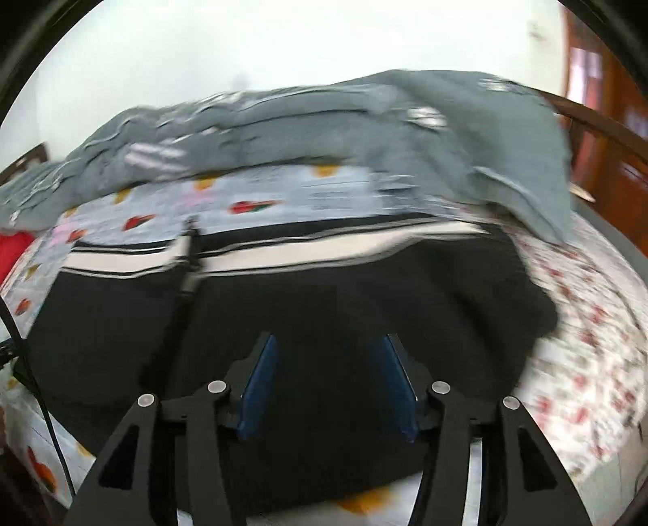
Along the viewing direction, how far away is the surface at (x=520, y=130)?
299 millimeters

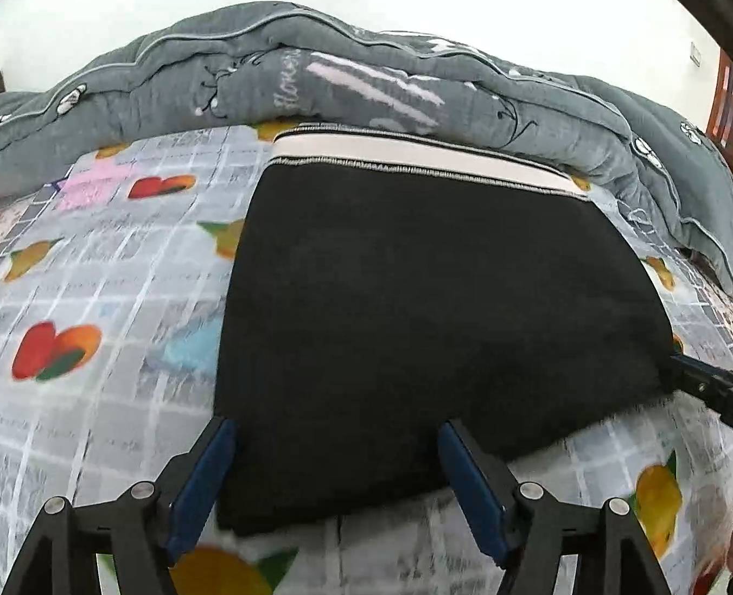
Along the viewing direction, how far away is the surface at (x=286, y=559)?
93 millimeters

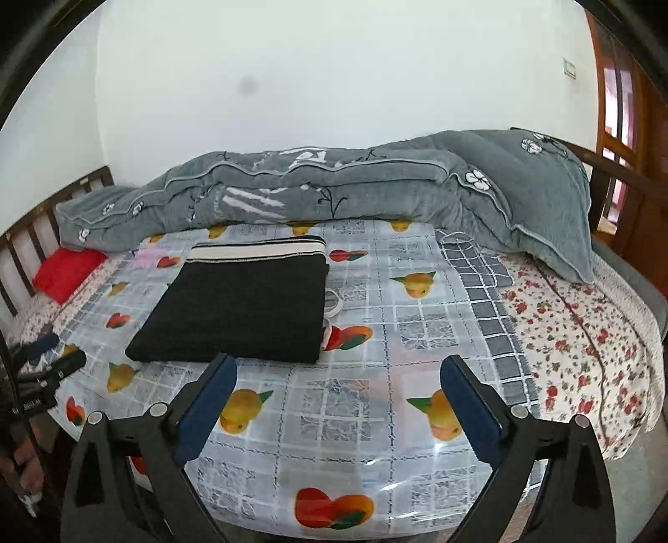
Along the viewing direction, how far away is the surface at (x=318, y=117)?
734 millimeters

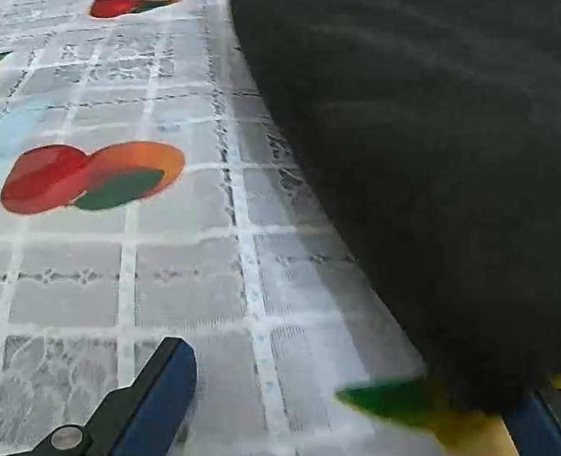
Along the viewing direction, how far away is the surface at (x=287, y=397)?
121 millimeters

